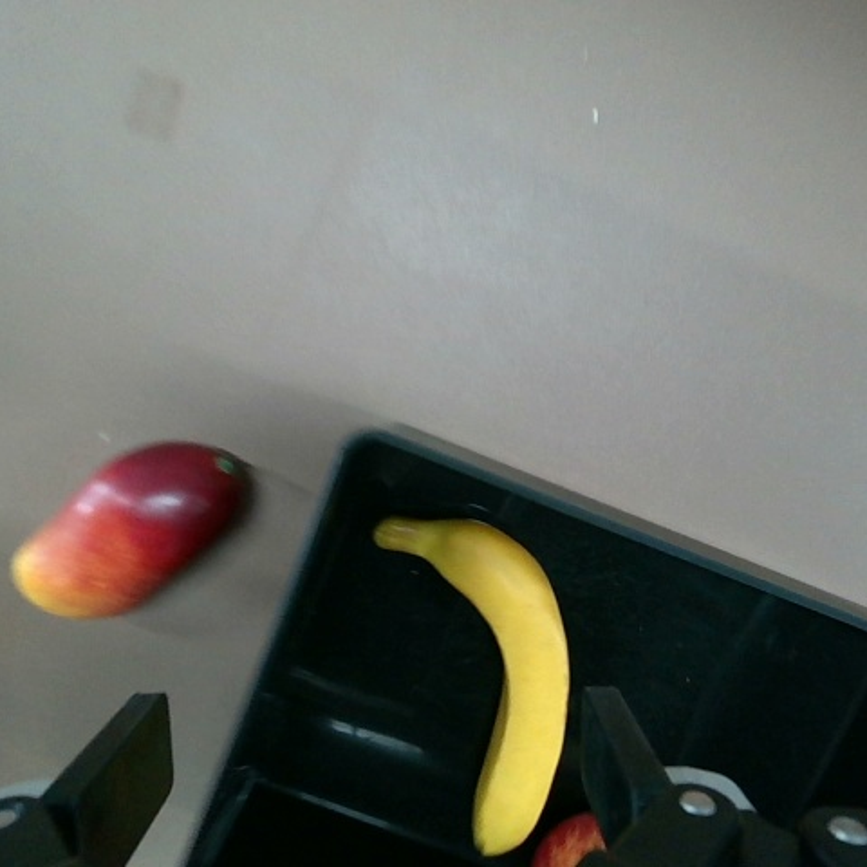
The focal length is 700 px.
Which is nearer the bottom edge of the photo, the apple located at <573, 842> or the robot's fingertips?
The apple located at <573, 842>.
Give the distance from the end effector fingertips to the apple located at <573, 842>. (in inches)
About 10.4 in.
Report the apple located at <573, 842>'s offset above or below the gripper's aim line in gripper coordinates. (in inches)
6.5 in down.
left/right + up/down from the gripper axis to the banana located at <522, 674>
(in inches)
2.3 in right and 2.7 in down.
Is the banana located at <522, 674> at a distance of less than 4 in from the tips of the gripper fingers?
No.
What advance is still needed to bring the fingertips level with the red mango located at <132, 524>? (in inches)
About 6.1 in.
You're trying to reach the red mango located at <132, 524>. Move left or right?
Left.
